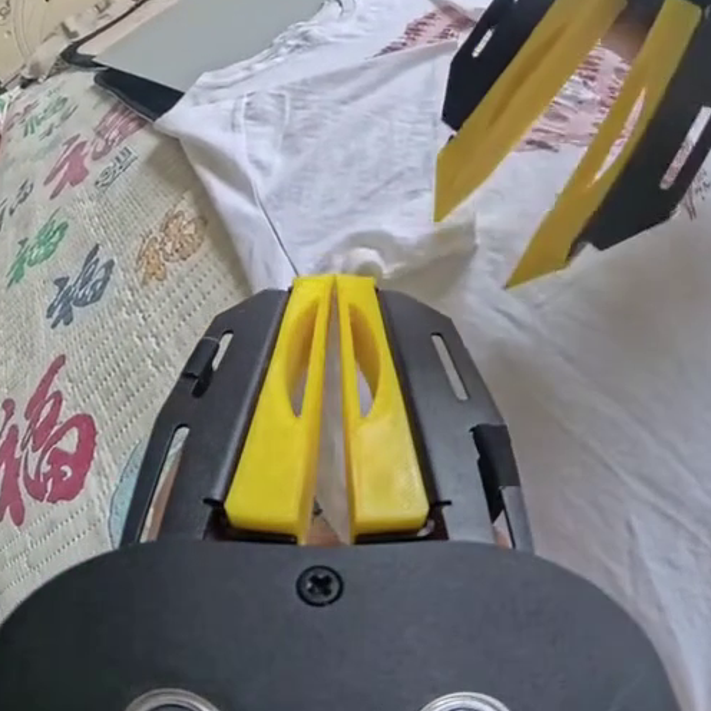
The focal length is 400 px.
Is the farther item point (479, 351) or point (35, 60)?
point (35, 60)

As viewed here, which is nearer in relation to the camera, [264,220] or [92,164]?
[264,220]

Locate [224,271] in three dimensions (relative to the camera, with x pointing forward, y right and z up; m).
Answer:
(0.336, -0.115, 0.071)

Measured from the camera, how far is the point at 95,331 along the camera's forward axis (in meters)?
0.362

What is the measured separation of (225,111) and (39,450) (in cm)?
45.1

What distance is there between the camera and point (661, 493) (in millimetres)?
181

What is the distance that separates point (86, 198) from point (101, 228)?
0.420ft

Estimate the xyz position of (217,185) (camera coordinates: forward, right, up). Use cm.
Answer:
(38.2, -14.7, 17.6)

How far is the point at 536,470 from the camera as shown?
0.687ft

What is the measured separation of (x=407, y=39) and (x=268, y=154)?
0.258m

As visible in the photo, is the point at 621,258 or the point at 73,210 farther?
the point at 73,210

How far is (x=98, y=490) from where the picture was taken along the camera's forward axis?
28.3cm

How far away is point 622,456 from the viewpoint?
0.196 meters

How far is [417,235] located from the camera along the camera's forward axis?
0.272 m

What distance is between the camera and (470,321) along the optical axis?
0.815 feet

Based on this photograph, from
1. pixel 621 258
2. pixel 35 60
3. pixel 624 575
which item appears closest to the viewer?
pixel 624 575

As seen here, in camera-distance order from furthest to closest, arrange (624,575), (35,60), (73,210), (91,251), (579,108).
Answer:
(35,60) > (73,210) > (91,251) > (579,108) > (624,575)

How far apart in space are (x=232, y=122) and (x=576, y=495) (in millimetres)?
492

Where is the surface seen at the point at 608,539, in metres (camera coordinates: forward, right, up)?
(0.184, 0.133, -0.104)

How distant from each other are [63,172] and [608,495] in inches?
36.44

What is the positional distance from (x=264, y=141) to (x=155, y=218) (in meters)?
0.154

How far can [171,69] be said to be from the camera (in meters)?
0.624

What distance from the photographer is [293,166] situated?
0.351 meters
